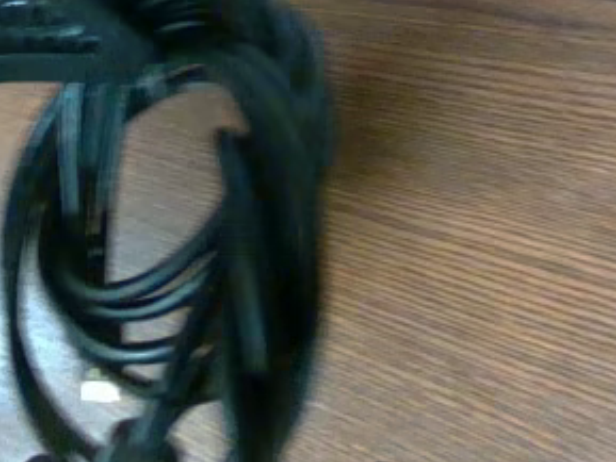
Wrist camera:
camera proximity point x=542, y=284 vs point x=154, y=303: point x=154, y=303
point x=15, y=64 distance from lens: 161 mm
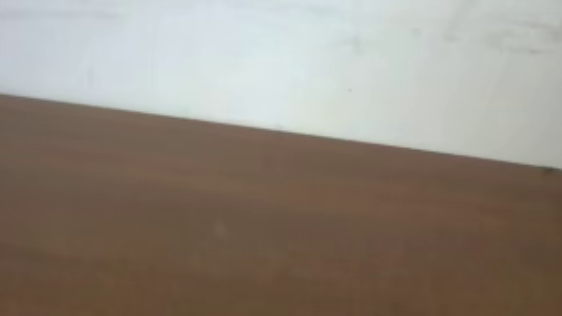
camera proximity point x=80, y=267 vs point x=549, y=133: point x=80, y=267
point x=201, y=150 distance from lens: 594 mm
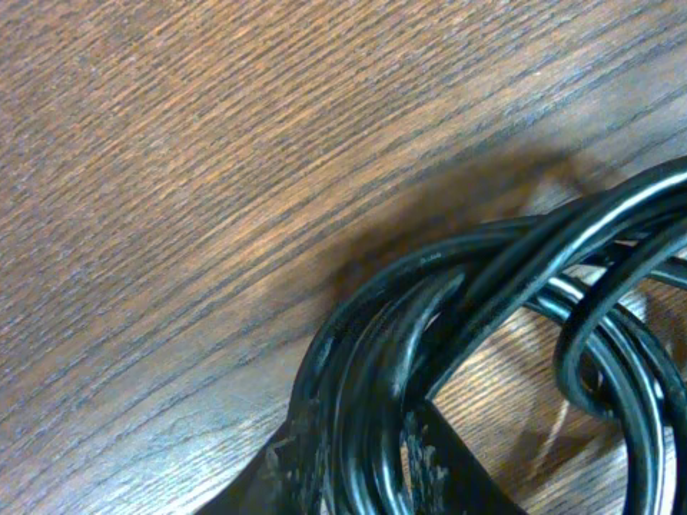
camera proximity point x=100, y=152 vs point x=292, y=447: point x=292, y=447
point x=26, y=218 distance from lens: 115 mm
